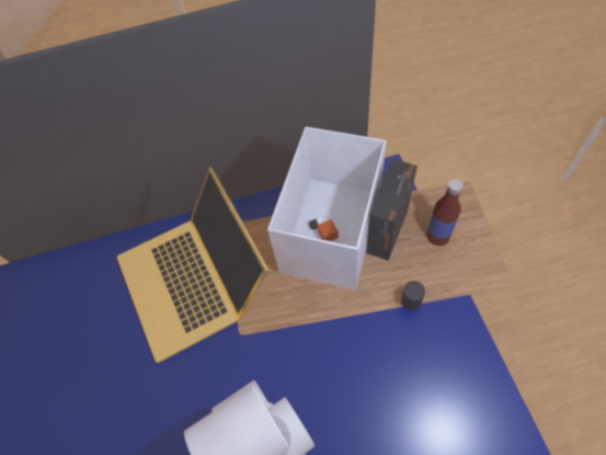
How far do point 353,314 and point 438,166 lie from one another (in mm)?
1409

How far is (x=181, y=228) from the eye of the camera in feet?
4.360

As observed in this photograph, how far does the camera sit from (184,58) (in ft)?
4.139

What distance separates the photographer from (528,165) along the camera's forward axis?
2.352 m

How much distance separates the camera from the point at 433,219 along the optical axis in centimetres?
118.7

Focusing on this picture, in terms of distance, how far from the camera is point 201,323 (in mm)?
1188

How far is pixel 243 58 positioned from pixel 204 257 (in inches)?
21.38

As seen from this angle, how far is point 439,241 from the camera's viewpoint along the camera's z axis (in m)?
1.240

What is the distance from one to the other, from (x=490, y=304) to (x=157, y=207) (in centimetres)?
137.5

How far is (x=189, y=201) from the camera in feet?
5.809

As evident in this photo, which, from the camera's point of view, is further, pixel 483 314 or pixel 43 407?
pixel 483 314

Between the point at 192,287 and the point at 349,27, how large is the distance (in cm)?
81.0

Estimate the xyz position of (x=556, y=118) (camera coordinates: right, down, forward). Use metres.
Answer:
(1.271, -0.545, 2.477)

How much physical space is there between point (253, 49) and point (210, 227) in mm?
488

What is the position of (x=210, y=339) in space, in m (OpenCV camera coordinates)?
(-0.222, 0.269, 1.181)

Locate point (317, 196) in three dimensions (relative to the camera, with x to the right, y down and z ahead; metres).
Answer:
(0.039, -0.085, 1.359)

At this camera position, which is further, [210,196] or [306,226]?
[306,226]

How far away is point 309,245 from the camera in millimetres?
1072

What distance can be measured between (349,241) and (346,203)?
11.9cm

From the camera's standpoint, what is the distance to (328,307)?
47.23 inches
